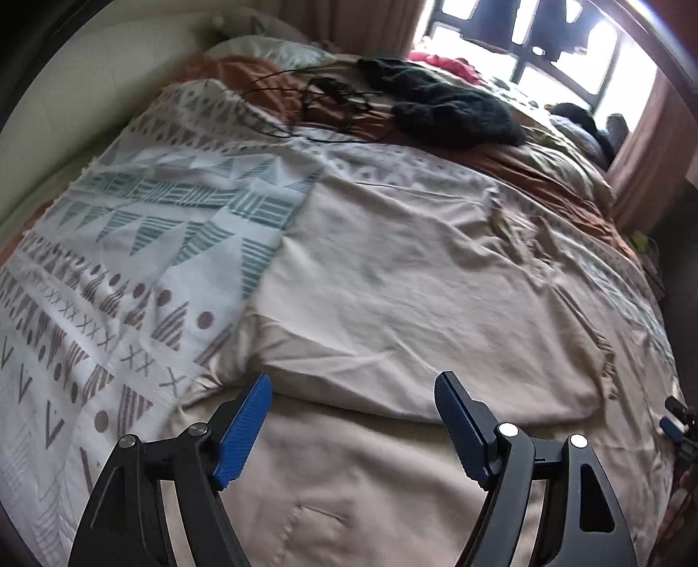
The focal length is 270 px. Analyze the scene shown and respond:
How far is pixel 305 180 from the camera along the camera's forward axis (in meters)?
0.342

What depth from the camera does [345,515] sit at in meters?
0.124

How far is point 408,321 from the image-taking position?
0.230m

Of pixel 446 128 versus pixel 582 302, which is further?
pixel 446 128

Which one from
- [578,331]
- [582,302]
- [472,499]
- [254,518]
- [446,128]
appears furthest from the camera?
[446,128]

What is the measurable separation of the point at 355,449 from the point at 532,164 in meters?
0.799

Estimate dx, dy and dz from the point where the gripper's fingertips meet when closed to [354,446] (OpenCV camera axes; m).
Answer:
(0.002, 0.056, 0.023)

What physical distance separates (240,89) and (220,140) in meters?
0.161

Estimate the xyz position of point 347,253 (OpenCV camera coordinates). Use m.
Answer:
(-0.003, -0.050, 0.262)

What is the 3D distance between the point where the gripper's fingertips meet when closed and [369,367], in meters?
0.064

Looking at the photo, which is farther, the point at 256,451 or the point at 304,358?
the point at 304,358

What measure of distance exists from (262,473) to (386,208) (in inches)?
11.67

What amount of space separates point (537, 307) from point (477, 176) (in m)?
0.306

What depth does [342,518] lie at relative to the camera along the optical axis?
122 millimetres

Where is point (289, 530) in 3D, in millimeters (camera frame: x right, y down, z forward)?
(-35, 131, 112)

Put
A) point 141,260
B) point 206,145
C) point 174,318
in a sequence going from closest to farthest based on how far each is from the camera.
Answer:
point 174,318 < point 141,260 < point 206,145

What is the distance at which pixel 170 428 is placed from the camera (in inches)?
4.82

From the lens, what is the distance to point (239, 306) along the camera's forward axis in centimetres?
21.3

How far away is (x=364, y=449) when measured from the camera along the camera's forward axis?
6.05 inches

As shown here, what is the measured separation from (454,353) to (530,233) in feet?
1.070

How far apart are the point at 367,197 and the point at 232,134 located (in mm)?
328

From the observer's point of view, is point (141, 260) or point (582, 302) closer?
point (141, 260)

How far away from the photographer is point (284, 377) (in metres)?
0.168

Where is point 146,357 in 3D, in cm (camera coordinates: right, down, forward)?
(-15.2, 4.0, 15.5)

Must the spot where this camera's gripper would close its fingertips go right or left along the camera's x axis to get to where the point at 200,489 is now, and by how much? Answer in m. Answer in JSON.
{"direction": "left", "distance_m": 0.038}

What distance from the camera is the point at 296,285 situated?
8.74 inches

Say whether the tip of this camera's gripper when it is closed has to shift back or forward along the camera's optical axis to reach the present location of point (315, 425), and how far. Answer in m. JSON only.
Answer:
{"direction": "forward", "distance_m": 0.028}
